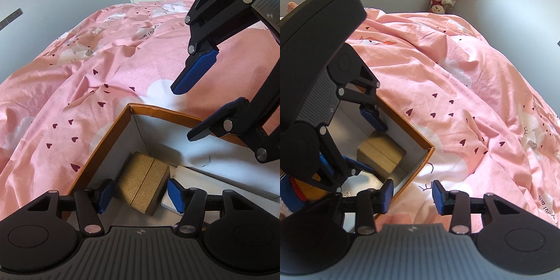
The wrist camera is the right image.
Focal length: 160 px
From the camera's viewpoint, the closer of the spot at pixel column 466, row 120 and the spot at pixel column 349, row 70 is the spot at pixel column 349, row 70.
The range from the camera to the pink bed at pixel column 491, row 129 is 35.9 centimeters.
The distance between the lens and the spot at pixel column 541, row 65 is 117.0 centimeters.
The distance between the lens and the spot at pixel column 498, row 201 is 8.0 centimeters.
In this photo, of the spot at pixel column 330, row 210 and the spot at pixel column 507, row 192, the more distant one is the spot at pixel column 507, row 192.
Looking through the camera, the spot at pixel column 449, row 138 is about 29.8 centimeters away.
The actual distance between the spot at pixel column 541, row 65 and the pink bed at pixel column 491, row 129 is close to 153.9 centimeters.
